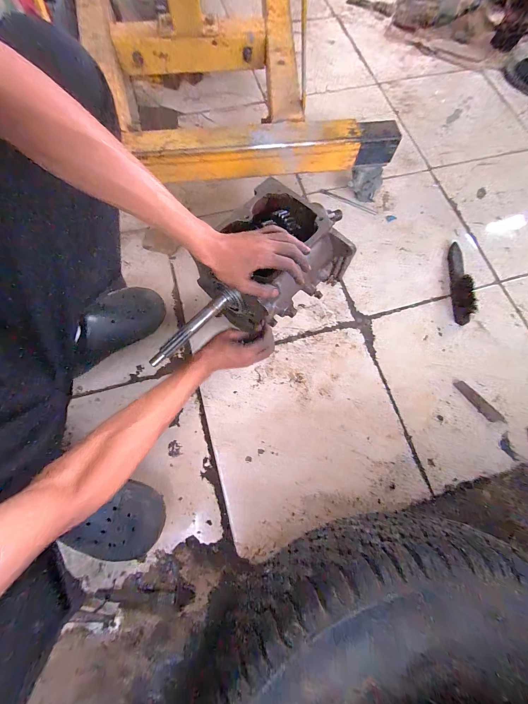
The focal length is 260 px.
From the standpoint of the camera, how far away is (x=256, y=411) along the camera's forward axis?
21.63 inches

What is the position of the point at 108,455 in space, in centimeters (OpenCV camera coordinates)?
(-18.6, 12.4, 30.7)

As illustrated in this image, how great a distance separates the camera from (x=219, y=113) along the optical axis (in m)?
0.88

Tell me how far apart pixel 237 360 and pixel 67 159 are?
12.07 inches

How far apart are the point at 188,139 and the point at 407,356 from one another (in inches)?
26.76

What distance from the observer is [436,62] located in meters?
0.92

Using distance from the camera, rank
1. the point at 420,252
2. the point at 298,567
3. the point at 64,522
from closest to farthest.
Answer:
the point at 64,522, the point at 298,567, the point at 420,252

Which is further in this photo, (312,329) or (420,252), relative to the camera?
(420,252)

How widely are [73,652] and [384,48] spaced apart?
5.993ft

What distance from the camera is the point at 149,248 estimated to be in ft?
2.19

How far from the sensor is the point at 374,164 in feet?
2.04

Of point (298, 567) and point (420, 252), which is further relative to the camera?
point (420, 252)

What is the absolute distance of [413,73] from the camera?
0.91 metres

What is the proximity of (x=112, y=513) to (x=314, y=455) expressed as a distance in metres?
0.37

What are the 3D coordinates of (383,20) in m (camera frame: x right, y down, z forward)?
(0.459, -1.272, 0.990)

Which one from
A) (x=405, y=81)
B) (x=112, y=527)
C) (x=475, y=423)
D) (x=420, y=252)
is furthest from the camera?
(x=405, y=81)

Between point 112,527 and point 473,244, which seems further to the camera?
point 473,244

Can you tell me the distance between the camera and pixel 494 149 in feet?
2.65

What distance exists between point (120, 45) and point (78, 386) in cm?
93.5

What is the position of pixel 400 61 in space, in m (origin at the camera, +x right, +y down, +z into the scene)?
(0.485, -1.032, 0.916)

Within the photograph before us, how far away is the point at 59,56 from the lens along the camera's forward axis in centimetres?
28.4

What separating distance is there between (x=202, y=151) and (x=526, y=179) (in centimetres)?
96.3

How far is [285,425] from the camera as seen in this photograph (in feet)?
1.78
